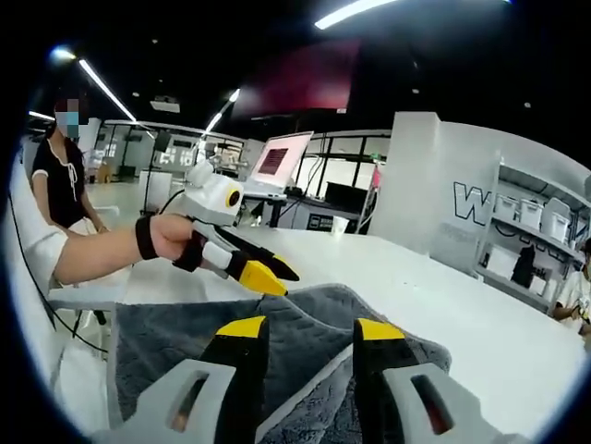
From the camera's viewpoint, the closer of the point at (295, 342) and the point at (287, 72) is the point at (295, 342).
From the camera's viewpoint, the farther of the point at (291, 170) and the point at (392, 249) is the point at (392, 249).
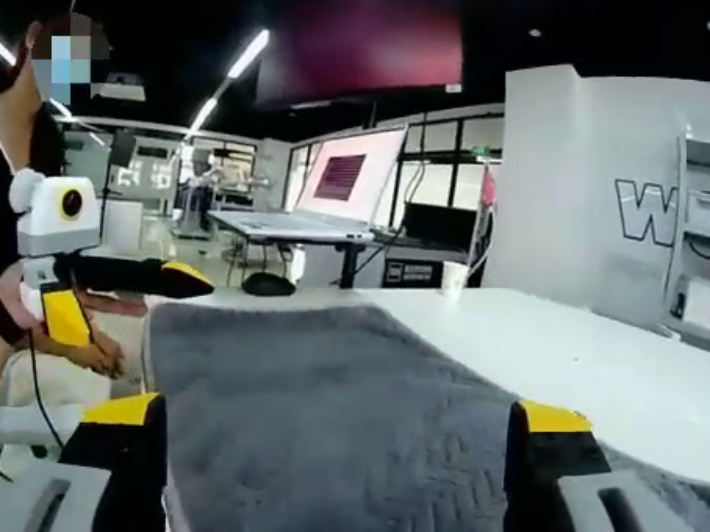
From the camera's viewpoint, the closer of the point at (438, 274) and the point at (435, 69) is the point at (435, 69).
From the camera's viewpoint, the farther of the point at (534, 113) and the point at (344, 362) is the point at (534, 113).
